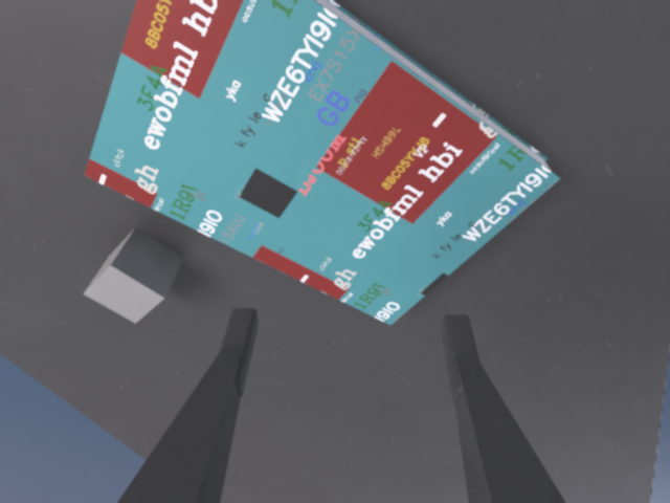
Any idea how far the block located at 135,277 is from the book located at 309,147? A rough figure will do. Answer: 137 millimeters.
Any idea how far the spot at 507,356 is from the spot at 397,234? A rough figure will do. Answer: 171 millimeters.
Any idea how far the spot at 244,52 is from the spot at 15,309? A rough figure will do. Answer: 300 millimeters.
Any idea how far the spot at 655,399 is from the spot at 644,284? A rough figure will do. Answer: 151 millimeters.
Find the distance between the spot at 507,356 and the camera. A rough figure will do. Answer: 356 millimeters.
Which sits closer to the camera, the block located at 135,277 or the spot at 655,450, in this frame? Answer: The block located at 135,277.
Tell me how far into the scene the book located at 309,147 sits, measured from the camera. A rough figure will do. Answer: 223 millimeters.
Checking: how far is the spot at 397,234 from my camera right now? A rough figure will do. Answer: 255 millimeters.
